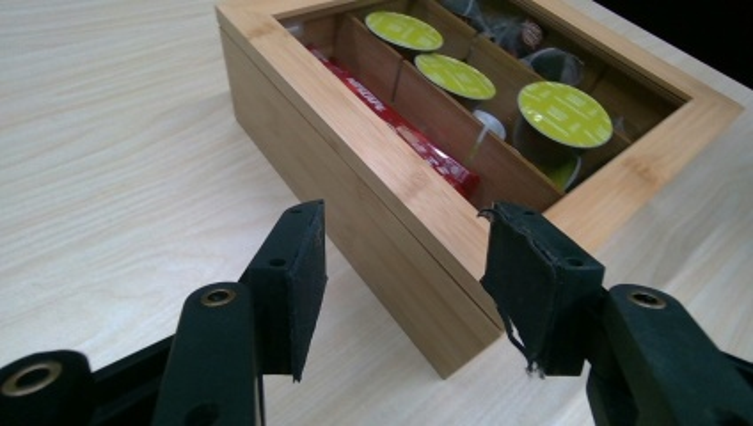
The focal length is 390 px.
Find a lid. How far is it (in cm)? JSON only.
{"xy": [563, 112], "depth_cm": 21.3}
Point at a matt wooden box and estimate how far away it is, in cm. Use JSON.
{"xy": [405, 229], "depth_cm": 16.3}
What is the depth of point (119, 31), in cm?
33.3
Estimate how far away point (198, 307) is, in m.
0.065
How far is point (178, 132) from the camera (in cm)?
27.4
